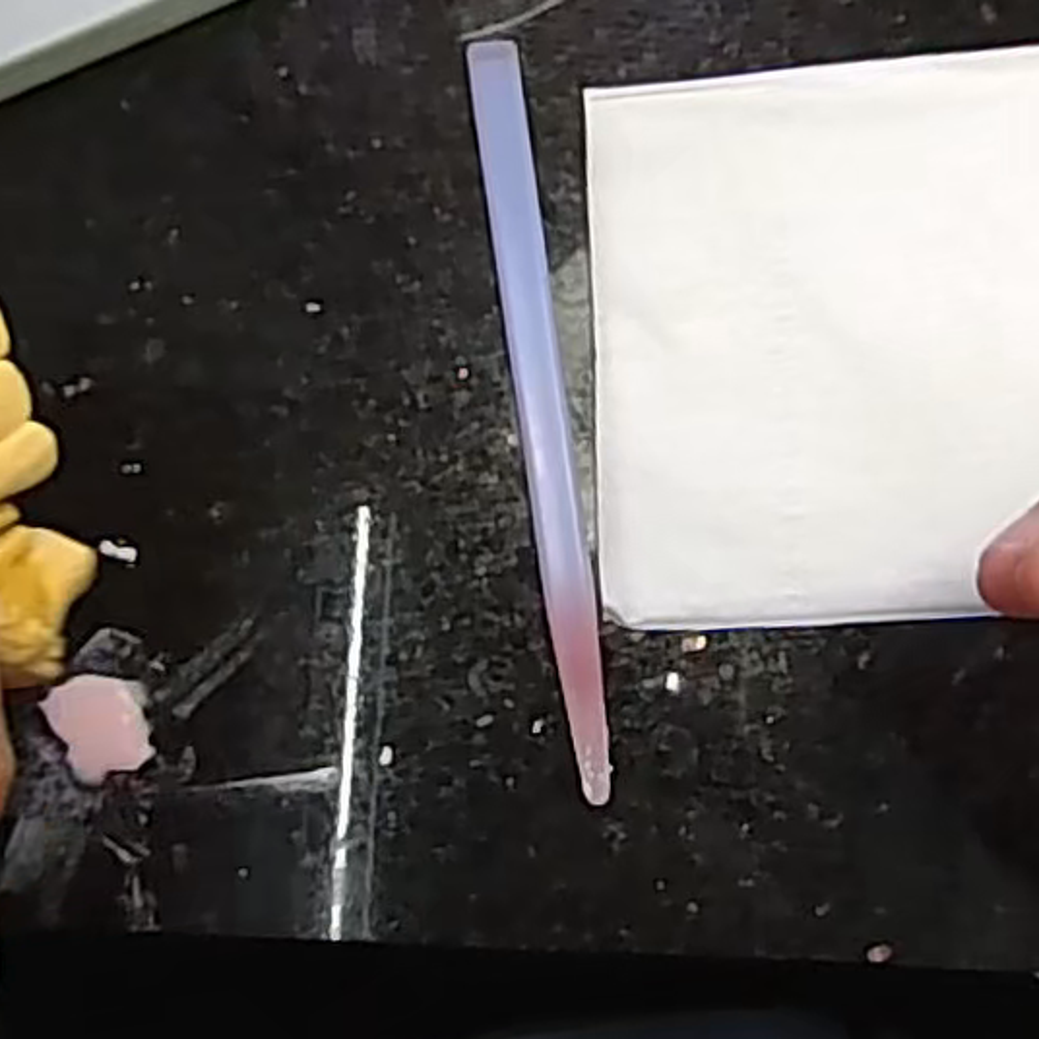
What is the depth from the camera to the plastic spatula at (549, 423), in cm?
22.7
